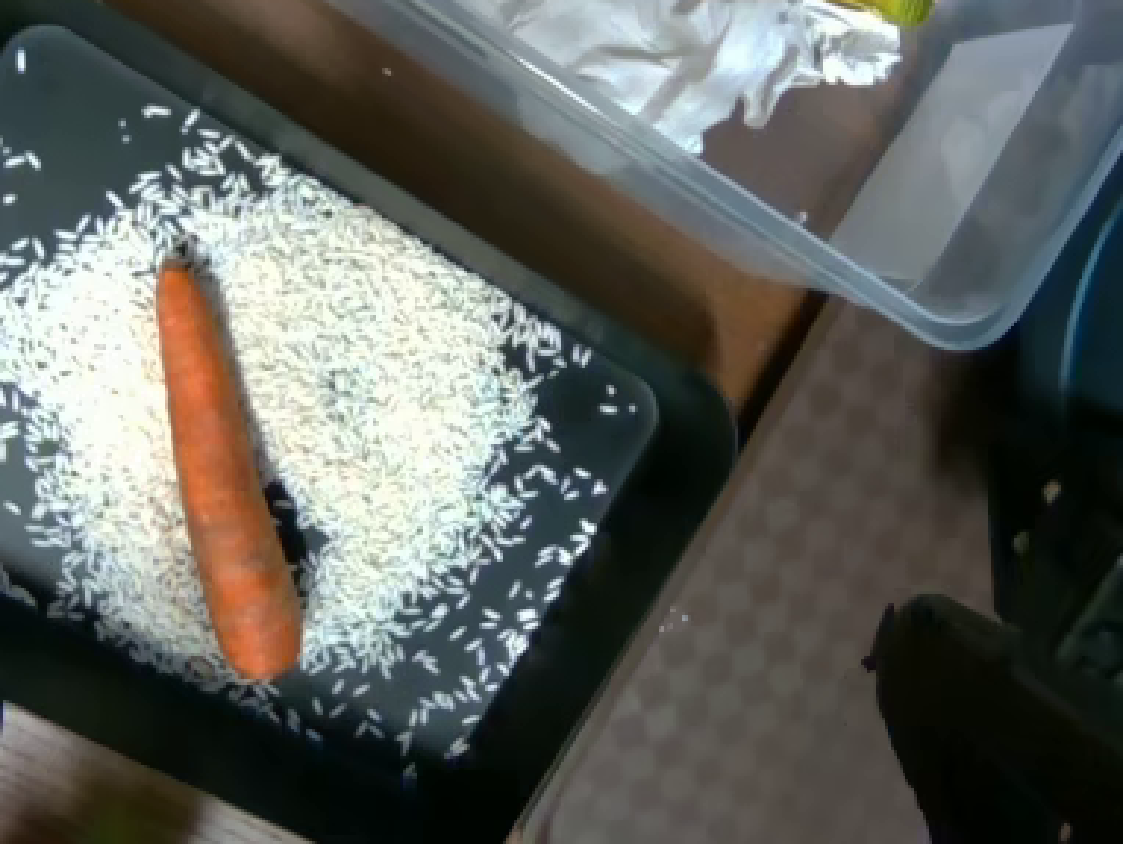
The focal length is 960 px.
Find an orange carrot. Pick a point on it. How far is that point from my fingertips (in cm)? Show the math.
Where the fingertips would meet: at (419, 653), depth ~ 9.5 cm
Orange carrot: at (251, 592), depth ~ 29.2 cm
Forward = object depth - fingertip depth = 29.2 - 9.5 = 19.7 cm
Right of the fingertips ~ -5.4 cm
Down from the fingertips ~ 5.1 cm
Straight-line distance = sqrt(forward**2 + right**2 + down**2) = sqrt(19.7**2 + (-5.4)**2 + 5.1**2) = 21.1 cm
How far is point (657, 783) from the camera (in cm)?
35.1
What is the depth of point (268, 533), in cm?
29.9
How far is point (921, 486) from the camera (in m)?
0.36
